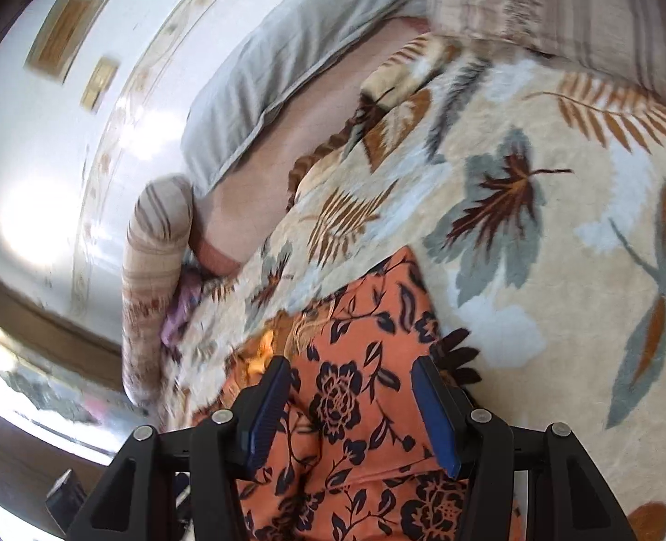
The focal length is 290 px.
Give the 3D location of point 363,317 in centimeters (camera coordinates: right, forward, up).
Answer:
(2.7, 25.3, -4.2)

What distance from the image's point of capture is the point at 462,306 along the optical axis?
0.20 meters

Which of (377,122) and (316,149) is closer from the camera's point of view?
(377,122)

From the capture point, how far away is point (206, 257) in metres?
0.65

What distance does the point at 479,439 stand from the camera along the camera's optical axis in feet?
0.20

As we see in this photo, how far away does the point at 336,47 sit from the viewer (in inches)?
14.71

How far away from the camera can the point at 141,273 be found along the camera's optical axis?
498 millimetres

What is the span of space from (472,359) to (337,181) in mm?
344

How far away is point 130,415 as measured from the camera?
905 millimetres

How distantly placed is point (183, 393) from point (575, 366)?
0.74 m

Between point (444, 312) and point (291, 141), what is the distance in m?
0.42

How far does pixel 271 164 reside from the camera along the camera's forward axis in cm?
51.7

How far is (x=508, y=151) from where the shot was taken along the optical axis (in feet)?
0.71

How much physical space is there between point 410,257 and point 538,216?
117 mm

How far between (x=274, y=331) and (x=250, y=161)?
0.35 m

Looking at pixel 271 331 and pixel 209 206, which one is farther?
pixel 209 206

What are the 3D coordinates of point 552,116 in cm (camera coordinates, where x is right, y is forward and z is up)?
(20.8, 18.3, 15.5)

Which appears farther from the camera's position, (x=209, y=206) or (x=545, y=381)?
(x=209, y=206)

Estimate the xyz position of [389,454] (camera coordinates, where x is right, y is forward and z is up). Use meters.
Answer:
(0.039, 0.167, -0.130)

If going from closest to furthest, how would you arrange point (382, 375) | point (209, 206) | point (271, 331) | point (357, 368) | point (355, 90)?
point (382, 375)
point (357, 368)
point (271, 331)
point (355, 90)
point (209, 206)

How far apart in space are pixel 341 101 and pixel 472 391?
1.552ft

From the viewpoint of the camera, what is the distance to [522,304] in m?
0.16

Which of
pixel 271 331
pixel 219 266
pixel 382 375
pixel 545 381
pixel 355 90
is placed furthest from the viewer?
pixel 219 266
